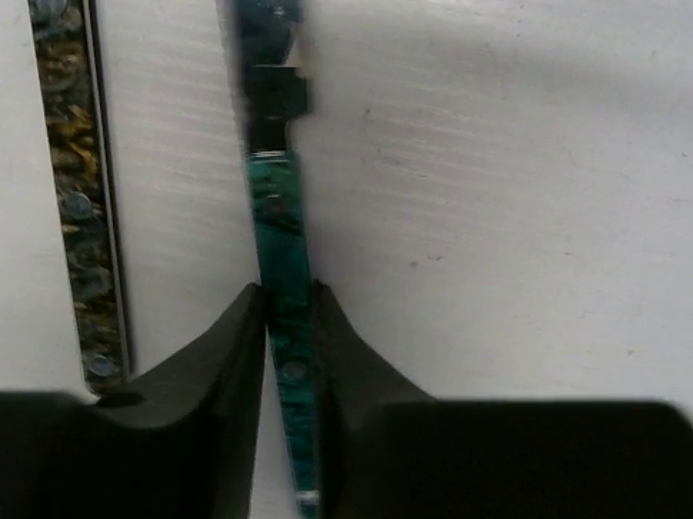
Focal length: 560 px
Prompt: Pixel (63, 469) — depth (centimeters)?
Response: About 3.5 cm.

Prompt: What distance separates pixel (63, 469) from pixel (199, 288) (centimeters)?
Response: About 11.5 cm.

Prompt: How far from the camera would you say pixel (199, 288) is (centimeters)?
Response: About 14.8 cm.

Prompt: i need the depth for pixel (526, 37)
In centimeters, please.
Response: About 12.3 cm.

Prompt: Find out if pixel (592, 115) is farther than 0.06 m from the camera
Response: Yep.

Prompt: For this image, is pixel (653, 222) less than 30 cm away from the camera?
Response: Yep.

